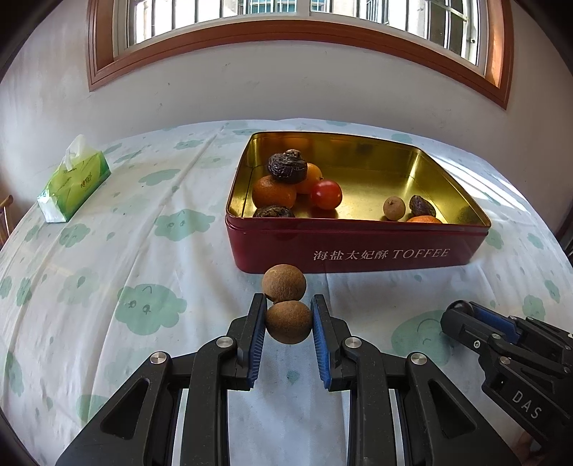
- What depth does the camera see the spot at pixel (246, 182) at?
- 21.8 cm
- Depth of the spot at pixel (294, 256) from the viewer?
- 15.0 cm
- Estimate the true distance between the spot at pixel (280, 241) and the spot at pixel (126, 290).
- 13.6 cm
